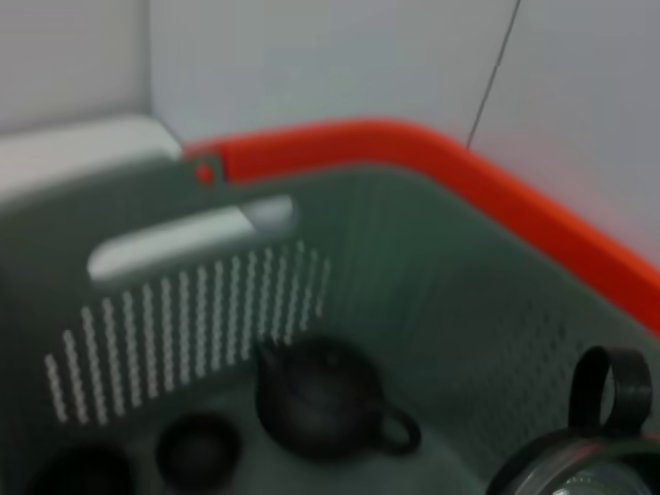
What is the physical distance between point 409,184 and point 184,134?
35.3 centimetres

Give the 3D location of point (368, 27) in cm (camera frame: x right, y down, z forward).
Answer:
(1.9, -13.4, 37.5)

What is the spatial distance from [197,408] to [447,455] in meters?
0.158

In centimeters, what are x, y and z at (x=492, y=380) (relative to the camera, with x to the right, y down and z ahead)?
(8.7, 7.2, 35.1)

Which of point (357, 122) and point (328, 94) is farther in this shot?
point (328, 94)

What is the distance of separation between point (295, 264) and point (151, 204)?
109mm

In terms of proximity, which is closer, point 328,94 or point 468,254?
point 468,254

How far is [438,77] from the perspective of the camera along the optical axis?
1.126ft

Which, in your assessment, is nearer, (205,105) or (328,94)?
(328,94)

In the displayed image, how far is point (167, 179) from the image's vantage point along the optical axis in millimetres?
275

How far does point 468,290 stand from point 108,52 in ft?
1.455

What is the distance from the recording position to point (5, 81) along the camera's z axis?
0.561 m

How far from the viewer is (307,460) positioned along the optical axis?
373 millimetres

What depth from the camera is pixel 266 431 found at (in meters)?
0.371

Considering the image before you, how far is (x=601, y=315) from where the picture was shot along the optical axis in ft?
0.943

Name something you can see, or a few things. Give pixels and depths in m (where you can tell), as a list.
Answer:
- black teapot [320,402]: 0.353 m
- black ring handle [607,388]
- bin [414,288]: 0.378 m

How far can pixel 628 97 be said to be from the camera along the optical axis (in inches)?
10.48

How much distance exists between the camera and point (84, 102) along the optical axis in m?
0.619
